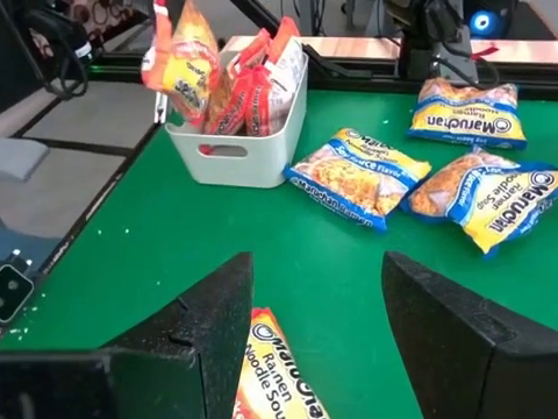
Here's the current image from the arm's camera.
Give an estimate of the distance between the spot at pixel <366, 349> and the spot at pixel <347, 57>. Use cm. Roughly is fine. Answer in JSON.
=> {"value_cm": 47}
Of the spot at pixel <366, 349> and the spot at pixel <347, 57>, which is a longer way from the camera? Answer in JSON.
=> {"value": "spot at pixel <347, 57>"}
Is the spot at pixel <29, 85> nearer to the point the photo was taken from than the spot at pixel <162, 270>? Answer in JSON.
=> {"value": false}
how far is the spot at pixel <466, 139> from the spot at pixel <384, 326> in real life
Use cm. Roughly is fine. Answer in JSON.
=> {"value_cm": 26}
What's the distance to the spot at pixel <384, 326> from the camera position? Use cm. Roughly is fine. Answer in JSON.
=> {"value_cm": 32}
